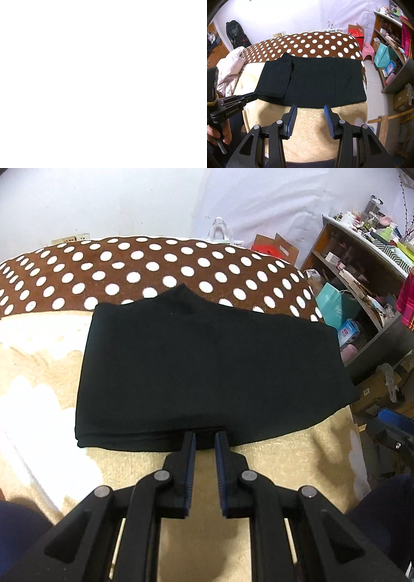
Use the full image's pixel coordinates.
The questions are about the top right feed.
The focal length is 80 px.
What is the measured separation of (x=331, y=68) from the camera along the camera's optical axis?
281 millimetres

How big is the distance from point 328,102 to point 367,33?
113.2 centimetres

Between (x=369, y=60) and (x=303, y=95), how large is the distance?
1.051m

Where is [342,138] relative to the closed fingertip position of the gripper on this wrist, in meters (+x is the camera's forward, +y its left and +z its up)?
(-0.075, -0.027, -0.008)

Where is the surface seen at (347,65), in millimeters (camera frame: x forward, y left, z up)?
(270, -141, 79)

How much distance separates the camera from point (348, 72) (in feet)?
0.852

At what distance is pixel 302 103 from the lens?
0.251m

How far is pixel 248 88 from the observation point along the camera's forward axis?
13.33 inches

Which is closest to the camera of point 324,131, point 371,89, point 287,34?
point 324,131

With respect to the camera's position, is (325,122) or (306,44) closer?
(325,122)

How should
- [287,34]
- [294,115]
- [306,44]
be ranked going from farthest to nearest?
[287,34] → [306,44] → [294,115]

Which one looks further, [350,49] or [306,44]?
[306,44]

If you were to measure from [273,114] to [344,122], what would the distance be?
250 millimetres

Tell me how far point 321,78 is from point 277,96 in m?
0.174

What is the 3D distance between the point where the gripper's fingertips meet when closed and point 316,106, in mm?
116

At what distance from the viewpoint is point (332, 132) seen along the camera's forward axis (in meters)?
0.071

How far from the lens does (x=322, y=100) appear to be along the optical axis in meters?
0.243

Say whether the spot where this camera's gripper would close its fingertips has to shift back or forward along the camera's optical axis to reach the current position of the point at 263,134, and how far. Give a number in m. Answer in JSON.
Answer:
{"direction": "back", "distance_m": 0.068}

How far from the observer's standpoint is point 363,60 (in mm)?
817

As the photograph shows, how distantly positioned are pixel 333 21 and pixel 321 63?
813mm

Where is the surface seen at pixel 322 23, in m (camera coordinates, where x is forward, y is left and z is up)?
(0.778, -0.163, 0.810)

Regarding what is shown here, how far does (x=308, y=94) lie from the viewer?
0.259 metres

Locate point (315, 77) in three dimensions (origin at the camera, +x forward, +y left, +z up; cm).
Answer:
(27.9, -2.0, 3.3)

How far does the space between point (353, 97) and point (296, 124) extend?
194 millimetres

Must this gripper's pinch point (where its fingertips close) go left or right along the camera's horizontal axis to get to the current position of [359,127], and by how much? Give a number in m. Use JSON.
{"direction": "right", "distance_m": 0.053}

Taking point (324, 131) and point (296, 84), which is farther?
point (296, 84)

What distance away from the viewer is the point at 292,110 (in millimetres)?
101
